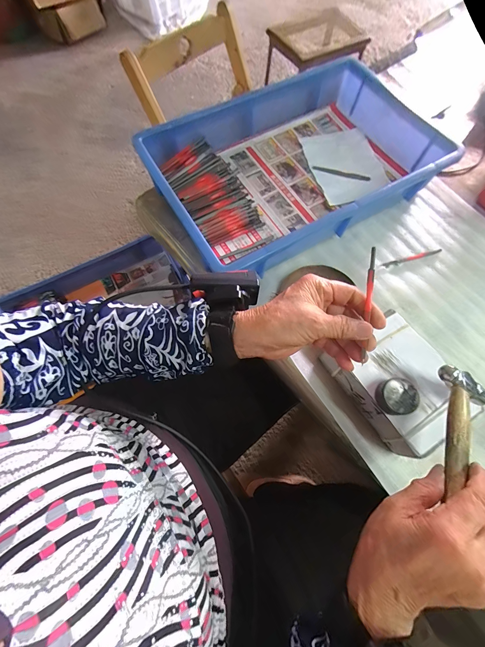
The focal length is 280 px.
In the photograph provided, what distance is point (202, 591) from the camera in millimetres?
230

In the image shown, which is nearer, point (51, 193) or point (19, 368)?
point (19, 368)

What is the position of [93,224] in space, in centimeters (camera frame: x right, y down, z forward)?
(-61.7, -41.1, 114.4)

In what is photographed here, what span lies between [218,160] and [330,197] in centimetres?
19.7

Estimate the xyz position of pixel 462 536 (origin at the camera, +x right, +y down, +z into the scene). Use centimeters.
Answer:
(15.0, 14.5, 18.9)

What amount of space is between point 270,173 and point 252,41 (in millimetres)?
1639

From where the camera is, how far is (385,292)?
16.36 inches

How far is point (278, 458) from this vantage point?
83.6 cm

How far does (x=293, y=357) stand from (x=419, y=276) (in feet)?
0.806

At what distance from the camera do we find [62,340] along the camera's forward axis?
0.264m

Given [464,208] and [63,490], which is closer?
[63,490]

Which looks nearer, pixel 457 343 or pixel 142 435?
pixel 142 435

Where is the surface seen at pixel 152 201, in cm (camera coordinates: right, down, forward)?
(-15.4, -20.6, 47.0)

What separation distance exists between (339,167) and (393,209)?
12.3cm

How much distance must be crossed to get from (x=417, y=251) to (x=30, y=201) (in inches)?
57.17

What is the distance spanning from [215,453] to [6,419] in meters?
0.295

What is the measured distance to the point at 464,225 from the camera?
18.34 inches

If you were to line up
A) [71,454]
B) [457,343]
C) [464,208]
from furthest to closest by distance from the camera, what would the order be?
1. [464,208]
2. [457,343]
3. [71,454]

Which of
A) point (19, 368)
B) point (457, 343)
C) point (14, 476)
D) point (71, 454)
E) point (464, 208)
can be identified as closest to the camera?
point (14, 476)

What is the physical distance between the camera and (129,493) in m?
0.216

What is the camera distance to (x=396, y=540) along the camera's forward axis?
0.679 feet

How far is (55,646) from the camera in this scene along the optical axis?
14.1 cm

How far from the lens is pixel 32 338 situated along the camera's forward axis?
238 millimetres
